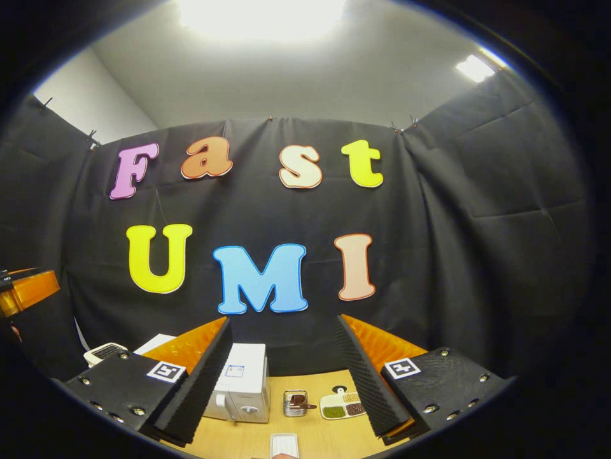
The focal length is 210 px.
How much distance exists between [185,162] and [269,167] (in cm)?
37.2

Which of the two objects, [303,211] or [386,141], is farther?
[386,141]

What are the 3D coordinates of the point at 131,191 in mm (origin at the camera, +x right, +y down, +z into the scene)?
(-751, -198, 633)

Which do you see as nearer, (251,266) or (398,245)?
(251,266)

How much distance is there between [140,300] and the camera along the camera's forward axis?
572mm

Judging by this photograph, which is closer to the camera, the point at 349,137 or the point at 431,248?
the point at 431,248

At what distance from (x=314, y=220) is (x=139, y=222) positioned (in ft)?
2.377

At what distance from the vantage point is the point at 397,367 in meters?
0.066

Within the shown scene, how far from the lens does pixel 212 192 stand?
0.721 m

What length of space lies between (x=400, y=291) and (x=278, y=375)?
653mm

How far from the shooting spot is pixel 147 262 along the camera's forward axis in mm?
607

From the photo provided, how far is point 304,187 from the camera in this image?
0.803 meters

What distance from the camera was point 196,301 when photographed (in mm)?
636

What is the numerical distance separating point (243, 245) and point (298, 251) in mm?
203

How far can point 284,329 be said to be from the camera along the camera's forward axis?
68.1 cm

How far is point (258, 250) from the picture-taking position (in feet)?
2.361

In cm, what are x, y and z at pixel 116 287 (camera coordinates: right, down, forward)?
(-78.9, 27.9, 54.6)
